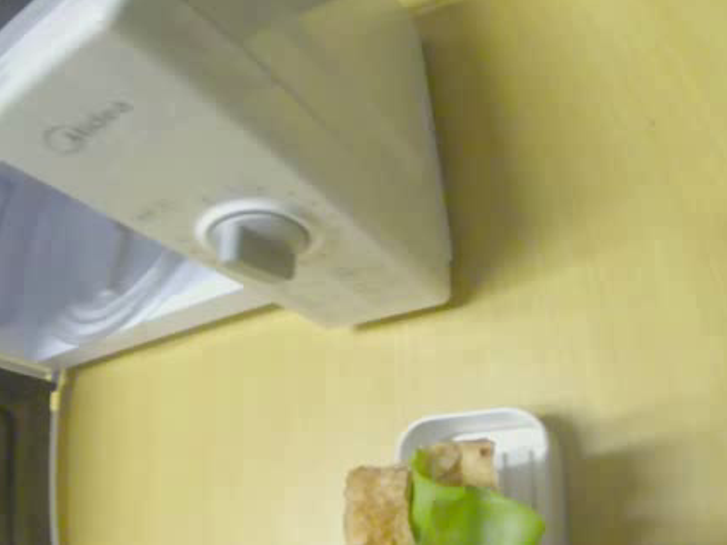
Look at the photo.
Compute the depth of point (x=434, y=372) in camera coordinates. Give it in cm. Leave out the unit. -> 29.3
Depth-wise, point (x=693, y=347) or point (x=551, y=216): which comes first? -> point (x=693, y=347)
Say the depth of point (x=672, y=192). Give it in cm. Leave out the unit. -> 26.9
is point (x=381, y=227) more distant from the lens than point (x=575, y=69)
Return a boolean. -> False
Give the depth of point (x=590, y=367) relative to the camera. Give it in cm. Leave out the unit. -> 25.1
